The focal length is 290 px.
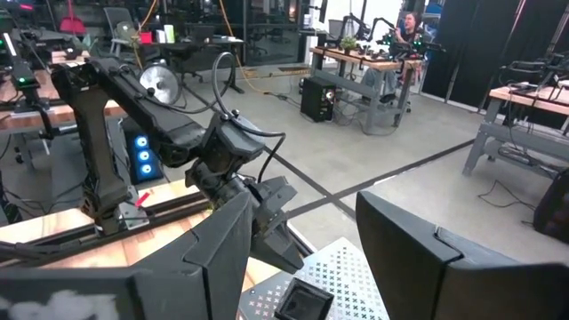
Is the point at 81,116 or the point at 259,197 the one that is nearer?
the point at 259,197

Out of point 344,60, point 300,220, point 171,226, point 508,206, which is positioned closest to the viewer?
point 171,226

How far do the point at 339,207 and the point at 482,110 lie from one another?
3.536 metres

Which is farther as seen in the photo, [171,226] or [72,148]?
[72,148]

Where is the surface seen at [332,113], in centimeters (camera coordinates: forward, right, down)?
(378.3, 65.2, -57.6)

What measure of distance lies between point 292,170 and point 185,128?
2.274 metres

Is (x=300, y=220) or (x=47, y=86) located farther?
(x=300, y=220)

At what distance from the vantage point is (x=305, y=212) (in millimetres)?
2172

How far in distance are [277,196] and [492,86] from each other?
16.430 ft

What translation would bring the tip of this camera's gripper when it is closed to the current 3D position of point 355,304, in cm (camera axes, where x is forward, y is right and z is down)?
(31.0, 9.5, 19.5)

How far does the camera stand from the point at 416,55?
3.491 meters

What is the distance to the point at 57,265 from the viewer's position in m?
0.623

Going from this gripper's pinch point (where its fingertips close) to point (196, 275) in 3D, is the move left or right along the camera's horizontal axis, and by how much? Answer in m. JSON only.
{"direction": "left", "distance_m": 0.027}

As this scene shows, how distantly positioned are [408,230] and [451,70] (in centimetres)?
538.1

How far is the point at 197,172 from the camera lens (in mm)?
406

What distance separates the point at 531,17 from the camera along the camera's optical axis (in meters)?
3.639

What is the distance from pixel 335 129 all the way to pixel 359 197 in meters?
3.581

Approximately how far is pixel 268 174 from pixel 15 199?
5.518 feet

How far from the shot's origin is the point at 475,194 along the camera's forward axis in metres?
2.544

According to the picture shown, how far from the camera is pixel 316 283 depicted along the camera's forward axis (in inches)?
17.61

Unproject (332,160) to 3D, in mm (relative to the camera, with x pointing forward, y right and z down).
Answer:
(2907, 492, 29)

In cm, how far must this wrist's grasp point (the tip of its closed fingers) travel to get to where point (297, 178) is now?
247.6

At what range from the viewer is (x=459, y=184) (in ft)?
8.727

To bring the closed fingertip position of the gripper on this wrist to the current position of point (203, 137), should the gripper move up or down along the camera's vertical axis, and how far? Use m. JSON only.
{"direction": "up", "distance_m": 0.046}

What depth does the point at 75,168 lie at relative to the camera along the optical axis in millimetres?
2234

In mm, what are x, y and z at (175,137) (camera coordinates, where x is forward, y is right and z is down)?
(400, -148, -28)

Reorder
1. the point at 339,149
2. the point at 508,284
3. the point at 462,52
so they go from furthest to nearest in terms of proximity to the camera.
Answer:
1. the point at 462,52
2. the point at 339,149
3. the point at 508,284
